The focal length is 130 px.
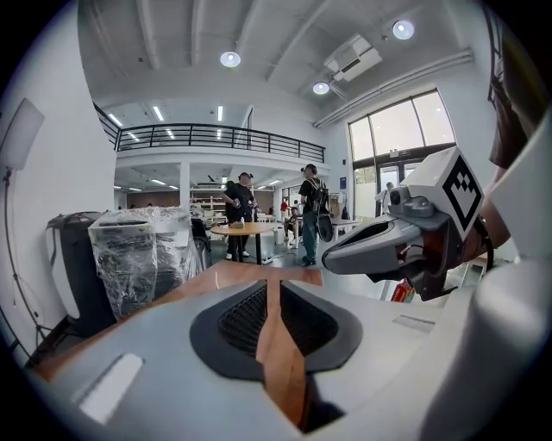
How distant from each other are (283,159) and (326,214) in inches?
117.47

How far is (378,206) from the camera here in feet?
11.910

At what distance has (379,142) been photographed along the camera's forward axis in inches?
127.63

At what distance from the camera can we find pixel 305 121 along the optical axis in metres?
4.633

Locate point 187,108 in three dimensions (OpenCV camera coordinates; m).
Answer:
(-2.980, -3.699, 3.124)

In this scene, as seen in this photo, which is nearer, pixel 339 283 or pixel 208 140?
pixel 339 283

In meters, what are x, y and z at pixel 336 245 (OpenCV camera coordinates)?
(0.071, 0.033, 0.142)

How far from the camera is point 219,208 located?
168.50 inches

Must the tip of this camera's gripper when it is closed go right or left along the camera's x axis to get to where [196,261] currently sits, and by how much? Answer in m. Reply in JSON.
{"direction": "left", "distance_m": 0.592}

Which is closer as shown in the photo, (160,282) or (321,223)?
(160,282)

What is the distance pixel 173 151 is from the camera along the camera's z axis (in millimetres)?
2797

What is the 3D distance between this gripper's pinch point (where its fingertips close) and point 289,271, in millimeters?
570

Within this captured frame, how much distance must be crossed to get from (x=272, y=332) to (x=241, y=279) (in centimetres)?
31.0

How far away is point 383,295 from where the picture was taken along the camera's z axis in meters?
1.050

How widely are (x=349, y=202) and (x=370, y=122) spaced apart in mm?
2998

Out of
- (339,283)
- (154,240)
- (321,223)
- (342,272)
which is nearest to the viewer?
(342,272)

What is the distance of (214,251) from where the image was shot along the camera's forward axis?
301.7 cm

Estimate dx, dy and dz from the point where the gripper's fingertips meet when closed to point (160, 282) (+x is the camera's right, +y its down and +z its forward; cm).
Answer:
(-57.5, 27.0, 37.0)

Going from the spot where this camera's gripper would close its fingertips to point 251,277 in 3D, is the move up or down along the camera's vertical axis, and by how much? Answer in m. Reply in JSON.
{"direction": "down", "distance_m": 0.234}

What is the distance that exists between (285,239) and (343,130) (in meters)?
4.649

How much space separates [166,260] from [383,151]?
5339mm

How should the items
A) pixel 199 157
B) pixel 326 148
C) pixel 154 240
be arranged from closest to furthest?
pixel 154 240
pixel 199 157
pixel 326 148

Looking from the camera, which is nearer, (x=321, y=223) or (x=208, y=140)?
(x=321, y=223)

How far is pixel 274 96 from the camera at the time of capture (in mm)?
3873

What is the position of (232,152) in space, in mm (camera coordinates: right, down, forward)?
(-1269, -1889, 3509)

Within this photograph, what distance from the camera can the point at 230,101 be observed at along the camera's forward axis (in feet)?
11.256

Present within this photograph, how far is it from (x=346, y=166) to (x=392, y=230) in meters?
5.238
